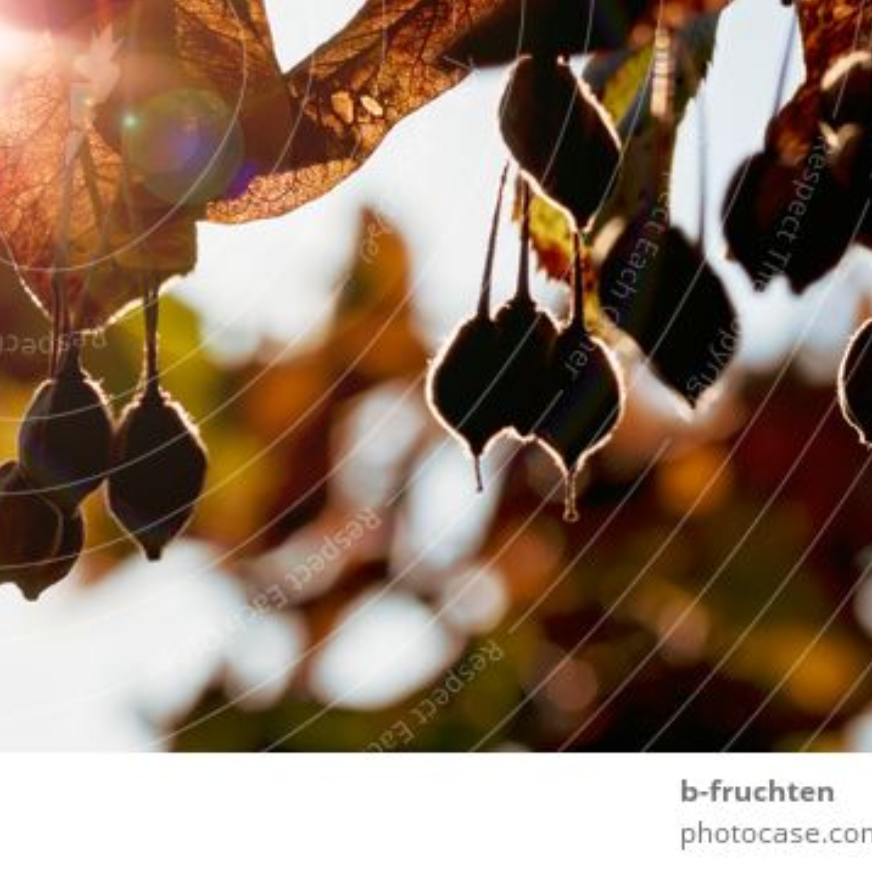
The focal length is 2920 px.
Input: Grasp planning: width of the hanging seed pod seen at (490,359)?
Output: 0.3 inches
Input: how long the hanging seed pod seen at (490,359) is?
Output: 1.0 inches
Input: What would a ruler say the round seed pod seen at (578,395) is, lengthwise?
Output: 0.8 inches
